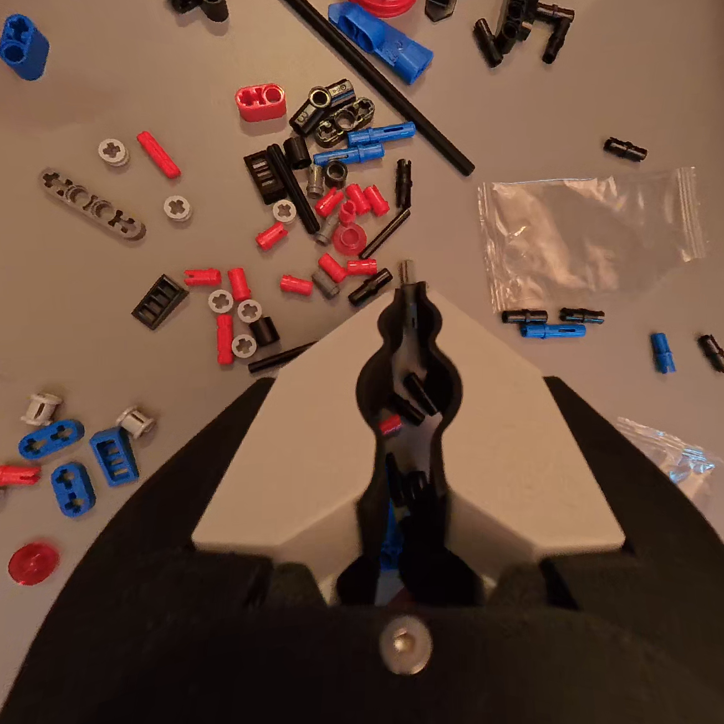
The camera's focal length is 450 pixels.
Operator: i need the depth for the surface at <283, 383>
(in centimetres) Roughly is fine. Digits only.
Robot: 10
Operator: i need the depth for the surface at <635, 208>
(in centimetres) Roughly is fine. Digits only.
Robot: 16
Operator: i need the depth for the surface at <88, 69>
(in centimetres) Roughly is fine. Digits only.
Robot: 15
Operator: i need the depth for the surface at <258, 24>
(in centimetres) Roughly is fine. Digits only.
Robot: 15
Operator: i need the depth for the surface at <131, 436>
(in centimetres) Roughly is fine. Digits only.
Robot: 15
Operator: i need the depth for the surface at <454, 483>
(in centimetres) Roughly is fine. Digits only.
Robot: 7
